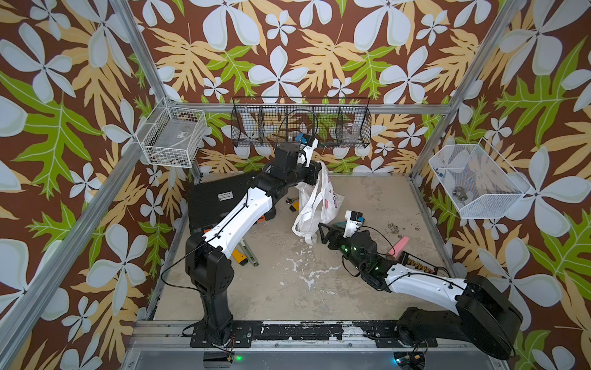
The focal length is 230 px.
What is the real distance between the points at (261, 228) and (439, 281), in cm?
70.1
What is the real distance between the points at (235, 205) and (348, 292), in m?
0.58
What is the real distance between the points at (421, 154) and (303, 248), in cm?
78.5
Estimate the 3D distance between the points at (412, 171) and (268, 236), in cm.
86.5
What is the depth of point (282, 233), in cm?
100.6
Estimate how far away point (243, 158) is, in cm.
119.8
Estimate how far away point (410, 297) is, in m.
0.84
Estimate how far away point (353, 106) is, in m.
0.94
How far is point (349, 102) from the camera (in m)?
0.95
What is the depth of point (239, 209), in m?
0.53
